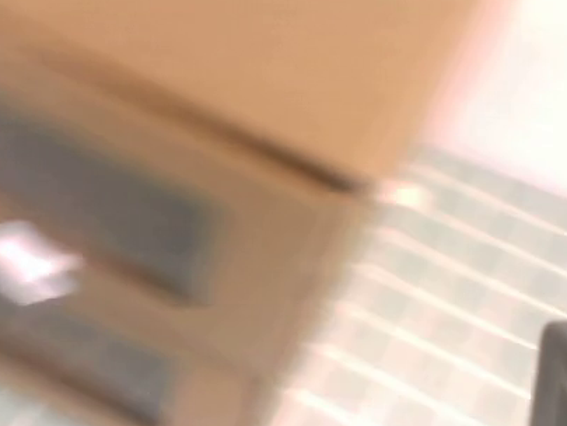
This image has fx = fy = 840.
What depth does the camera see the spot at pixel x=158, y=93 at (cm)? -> 32.6 centimeters
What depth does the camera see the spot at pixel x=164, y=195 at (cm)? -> 35.7 centimeters
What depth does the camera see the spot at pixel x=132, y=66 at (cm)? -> 33.0 centimeters
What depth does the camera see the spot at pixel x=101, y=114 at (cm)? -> 33.5 centimeters
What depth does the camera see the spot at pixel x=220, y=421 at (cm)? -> 45.7 centimeters
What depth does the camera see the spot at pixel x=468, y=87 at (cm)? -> 69.5 centimeters
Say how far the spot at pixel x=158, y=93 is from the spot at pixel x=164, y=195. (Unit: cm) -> 5.0 centimeters
